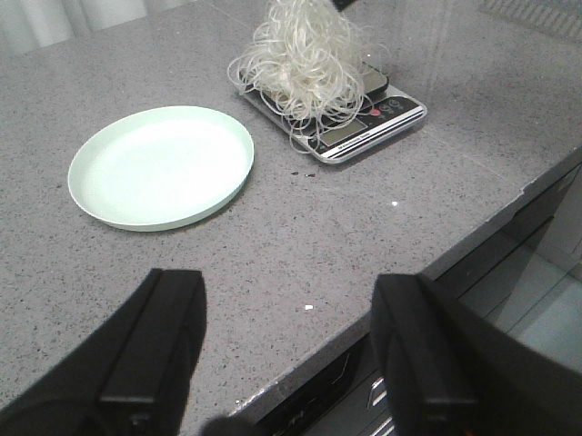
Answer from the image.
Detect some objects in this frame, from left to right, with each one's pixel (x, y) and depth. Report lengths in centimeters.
white plate: [170, 167]; 46.5 cm
white stringy bundle: [305, 62]; 45.6 cm
silver kitchen scale: [388, 112]; 49.3 cm

